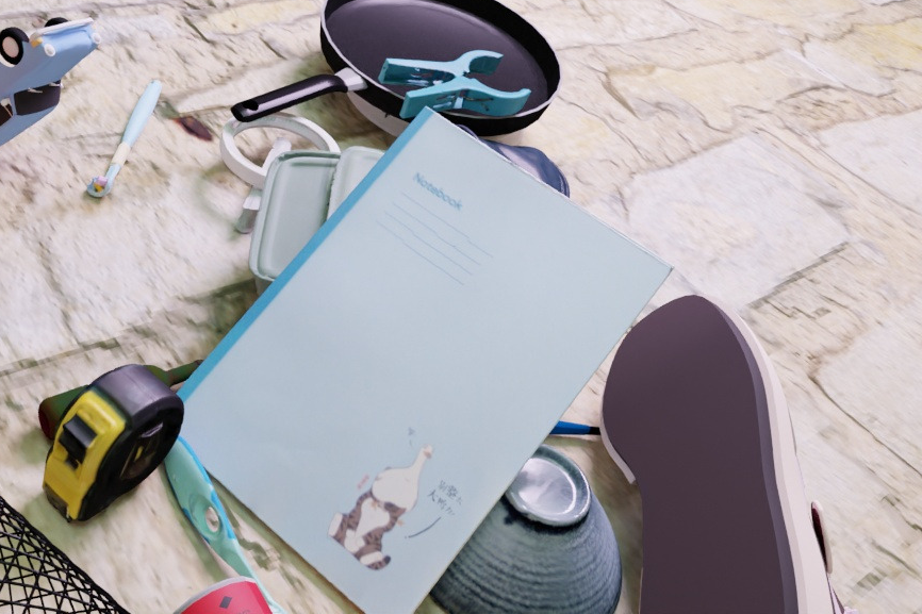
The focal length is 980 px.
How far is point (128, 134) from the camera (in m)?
0.747
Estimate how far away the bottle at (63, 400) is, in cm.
56.0
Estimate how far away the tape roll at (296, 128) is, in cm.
74.5
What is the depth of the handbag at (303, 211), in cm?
64.6
